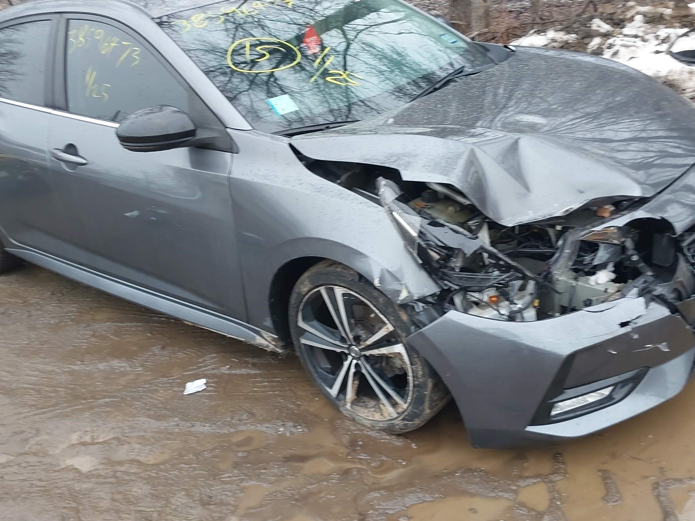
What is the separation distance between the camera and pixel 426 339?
2769 millimetres

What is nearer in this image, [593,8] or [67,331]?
[67,331]

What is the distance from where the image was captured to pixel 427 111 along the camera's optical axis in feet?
11.2

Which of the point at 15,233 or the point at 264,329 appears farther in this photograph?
the point at 15,233

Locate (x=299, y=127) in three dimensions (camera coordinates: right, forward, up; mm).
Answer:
(-209, 3360, 577)

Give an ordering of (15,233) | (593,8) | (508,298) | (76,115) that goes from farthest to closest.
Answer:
(593,8)
(15,233)
(76,115)
(508,298)

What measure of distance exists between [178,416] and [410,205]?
154cm

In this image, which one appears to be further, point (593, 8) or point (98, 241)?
point (593, 8)

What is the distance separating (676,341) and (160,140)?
7.05ft

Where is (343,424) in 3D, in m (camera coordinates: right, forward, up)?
(-0.02, 3.39, -0.72)

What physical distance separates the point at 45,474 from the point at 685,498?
8.50 ft

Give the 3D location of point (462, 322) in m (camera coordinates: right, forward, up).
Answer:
(0.40, 2.69, -0.22)

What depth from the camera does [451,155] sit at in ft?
9.66

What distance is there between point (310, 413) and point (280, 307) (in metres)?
0.50

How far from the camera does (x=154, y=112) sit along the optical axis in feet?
10.8

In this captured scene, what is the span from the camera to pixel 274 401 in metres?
3.62

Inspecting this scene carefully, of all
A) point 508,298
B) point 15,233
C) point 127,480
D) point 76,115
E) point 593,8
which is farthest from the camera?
point 593,8

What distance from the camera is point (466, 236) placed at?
112 inches

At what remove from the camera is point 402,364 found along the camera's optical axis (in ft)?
9.98

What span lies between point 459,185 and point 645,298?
2.49 feet

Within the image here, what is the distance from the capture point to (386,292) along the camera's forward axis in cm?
285

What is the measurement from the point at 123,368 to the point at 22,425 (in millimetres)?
558

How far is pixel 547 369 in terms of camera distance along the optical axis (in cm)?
258
